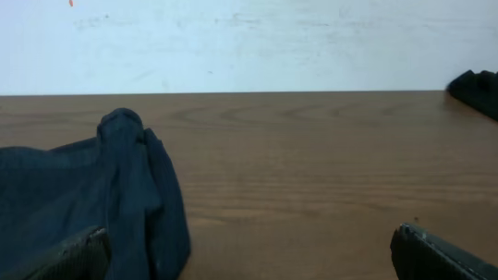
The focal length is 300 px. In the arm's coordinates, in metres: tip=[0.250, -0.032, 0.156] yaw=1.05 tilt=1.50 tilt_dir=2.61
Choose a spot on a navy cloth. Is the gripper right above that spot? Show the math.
Navy cloth: at (35, 194)
Going straight down, the gripper lands: below the picture
Gap right in the picture ≈ -0.212 m
Gap up in the picture ≈ 0.166 m
Picture right, in the arm's axes = (cos(yaw), sin(yaw)) = (cos(1.05), sin(1.05)) = (0.498, 0.867)
Picture up, in the arm's axes = (-sin(yaw), cos(yaw)) = (-0.867, 0.498)
Move = gap right × picture right + gap up × picture up = -0.212 × (0.498, 0.867) + 0.166 × (-0.867, 0.498) = (-0.249, -0.101) m
Goal = tip + move = (0.250, -0.032) + (-0.249, -0.101) = (0.001, -0.133) m
Distance to move = √((-0.249)² + (-0.101)²) = 0.269 m
Lined up (within 0.02 m)? 0.269 ≥ 0.02, so no
